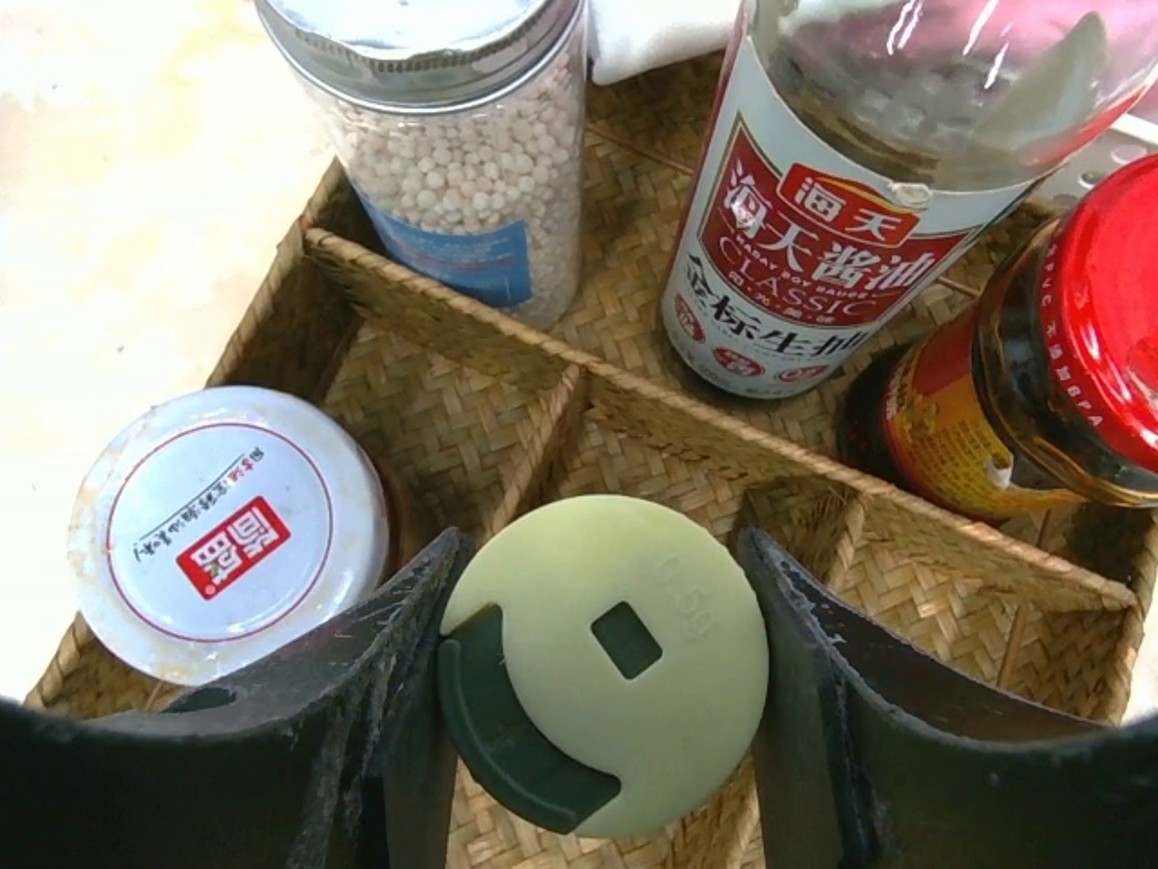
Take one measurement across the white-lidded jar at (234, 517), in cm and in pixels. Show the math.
Actual span ≈ 6.1 cm
Endpoints: (80, 604), (360, 448)
Span in the image = √((360 - 80)² + (604 - 448)²) = 321 px
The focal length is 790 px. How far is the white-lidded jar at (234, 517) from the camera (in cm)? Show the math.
Distance = focal length × actual span / span in the image = 790 × 6.1 / 321 = 15.0 cm
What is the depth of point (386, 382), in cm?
26.5
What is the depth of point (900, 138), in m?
0.117
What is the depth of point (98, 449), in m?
0.253
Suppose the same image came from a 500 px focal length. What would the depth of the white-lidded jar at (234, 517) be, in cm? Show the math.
Distance = focal length × actual span / span in the image = 500 × 6.1 / 321 = 9.5 cm
